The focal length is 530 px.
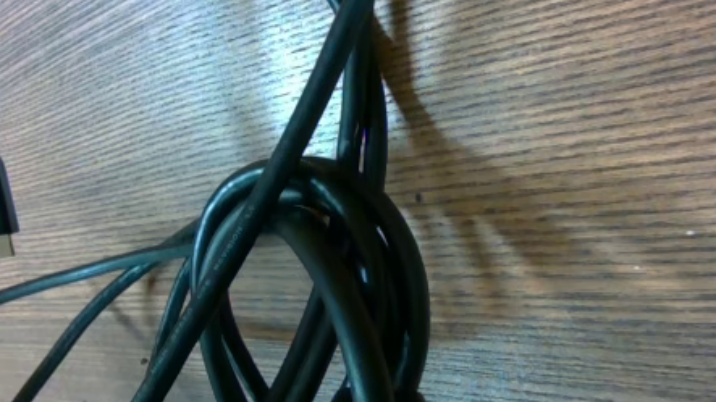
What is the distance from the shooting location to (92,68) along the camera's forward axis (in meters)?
0.194

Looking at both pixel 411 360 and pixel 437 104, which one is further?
pixel 437 104

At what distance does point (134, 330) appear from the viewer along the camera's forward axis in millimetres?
218

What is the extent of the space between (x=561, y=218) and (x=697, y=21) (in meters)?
0.047

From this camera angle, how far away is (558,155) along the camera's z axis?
0.380 ft

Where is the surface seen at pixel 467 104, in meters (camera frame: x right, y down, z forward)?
(0.026, -0.023, 0.124)

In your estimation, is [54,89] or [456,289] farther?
[54,89]

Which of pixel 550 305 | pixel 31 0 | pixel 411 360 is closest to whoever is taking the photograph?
pixel 411 360

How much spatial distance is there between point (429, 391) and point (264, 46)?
0.110 meters

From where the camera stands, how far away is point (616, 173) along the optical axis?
0.362 feet

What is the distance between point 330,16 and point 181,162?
0.076 metres

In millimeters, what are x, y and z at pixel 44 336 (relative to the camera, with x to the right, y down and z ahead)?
(-153, 67, 259)

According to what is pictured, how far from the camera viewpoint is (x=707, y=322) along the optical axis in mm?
107

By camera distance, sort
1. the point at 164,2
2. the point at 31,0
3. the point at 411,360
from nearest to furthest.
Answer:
the point at 411,360
the point at 164,2
the point at 31,0

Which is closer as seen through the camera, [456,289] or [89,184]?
[456,289]

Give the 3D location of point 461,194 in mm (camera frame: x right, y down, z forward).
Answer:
(26, -2, 130)

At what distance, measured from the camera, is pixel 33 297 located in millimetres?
257

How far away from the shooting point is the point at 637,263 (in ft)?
0.367

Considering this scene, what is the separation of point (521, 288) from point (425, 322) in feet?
0.109

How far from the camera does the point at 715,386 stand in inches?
4.27

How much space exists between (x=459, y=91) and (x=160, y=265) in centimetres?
13.1

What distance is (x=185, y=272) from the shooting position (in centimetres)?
17.4

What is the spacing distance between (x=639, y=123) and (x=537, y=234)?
33 mm
